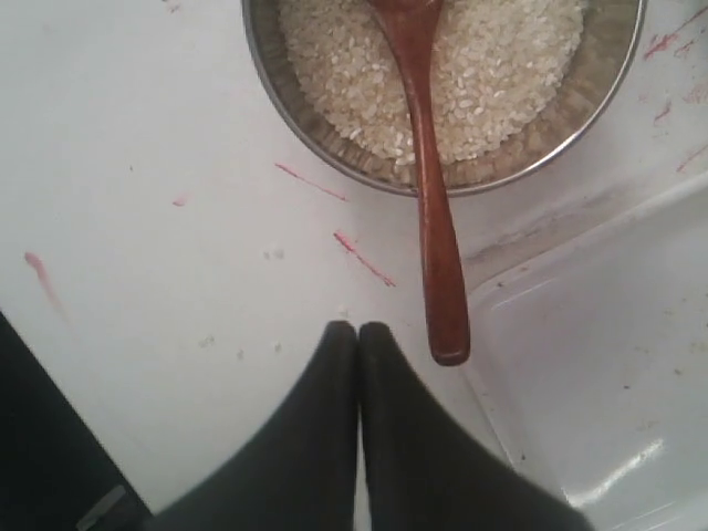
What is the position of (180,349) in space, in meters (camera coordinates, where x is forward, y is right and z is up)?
(0.277, -0.087, -0.055)

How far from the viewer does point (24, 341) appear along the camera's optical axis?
274 millimetres

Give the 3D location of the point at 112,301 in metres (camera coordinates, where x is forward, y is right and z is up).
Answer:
(0.272, -0.119, -0.030)

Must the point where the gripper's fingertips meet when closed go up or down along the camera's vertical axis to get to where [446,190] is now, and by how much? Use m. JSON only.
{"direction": "up", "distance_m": 0.050}

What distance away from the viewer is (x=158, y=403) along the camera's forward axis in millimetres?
282

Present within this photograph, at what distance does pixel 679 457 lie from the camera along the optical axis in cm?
30.0

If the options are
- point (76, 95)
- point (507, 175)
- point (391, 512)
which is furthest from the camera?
point (76, 95)

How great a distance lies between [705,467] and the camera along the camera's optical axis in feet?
0.99

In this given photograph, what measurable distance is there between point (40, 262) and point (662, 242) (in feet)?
1.01

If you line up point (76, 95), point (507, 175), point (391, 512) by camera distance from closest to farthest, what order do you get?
point (391, 512) → point (507, 175) → point (76, 95)

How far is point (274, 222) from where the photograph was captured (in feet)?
0.88

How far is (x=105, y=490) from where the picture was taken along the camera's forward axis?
294mm

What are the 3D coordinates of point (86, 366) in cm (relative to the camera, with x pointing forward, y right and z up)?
(27.7, -13.4, -6.3)

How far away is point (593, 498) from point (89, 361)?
278 millimetres

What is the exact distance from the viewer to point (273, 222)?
0.27 metres

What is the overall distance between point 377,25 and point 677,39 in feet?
0.51

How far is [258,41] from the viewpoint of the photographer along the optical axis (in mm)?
197

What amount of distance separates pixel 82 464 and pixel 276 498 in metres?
0.28

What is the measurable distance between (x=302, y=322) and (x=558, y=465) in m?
0.16

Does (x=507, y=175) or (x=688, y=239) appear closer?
(x=507, y=175)

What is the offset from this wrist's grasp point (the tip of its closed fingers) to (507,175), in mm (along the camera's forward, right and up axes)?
(77, 56, 56)

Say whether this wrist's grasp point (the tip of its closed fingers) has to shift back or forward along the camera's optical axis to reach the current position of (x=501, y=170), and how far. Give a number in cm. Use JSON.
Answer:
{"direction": "forward", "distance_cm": 8.0}

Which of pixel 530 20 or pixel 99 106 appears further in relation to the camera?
pixel 99 106

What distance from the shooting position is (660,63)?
10.31 inches

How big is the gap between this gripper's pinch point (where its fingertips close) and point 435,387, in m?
0.18

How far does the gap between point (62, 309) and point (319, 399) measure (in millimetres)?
231

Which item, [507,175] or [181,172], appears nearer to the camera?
[507,175]
